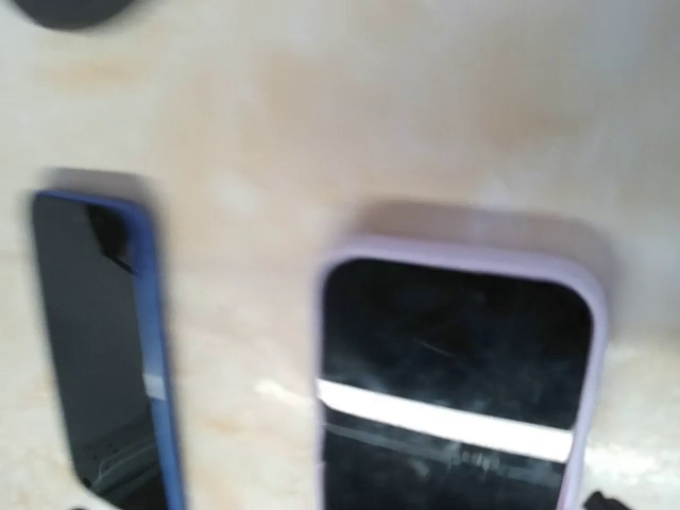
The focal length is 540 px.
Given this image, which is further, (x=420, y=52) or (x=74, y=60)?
(x=74, y=60)

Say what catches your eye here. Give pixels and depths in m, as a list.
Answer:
- blue-cased phone (101, 340): 0.193 m
- lilac-cased phone (457, 381): 0.132 m

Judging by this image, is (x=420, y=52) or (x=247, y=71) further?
(x=247, y=71)

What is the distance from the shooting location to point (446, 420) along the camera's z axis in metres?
0.136

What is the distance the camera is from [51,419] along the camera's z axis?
0.242m

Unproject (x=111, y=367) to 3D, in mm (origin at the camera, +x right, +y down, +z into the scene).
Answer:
(-85, 42, 195)

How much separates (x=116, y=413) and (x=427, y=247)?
14.5cm

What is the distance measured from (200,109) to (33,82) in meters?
0.085

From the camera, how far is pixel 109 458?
0.214 meters

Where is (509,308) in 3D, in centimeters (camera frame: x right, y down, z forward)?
(4.0, 1.2, 12.1)

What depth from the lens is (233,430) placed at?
18.6 centimetres

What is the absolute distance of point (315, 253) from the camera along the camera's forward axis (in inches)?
6.00

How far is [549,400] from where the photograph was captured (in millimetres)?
122

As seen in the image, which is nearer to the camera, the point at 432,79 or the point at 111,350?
the point at 432,79

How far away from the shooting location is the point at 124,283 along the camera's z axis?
0.179 metres

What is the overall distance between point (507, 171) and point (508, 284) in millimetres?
26

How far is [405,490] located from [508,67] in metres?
0.115

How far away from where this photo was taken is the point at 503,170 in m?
0.124
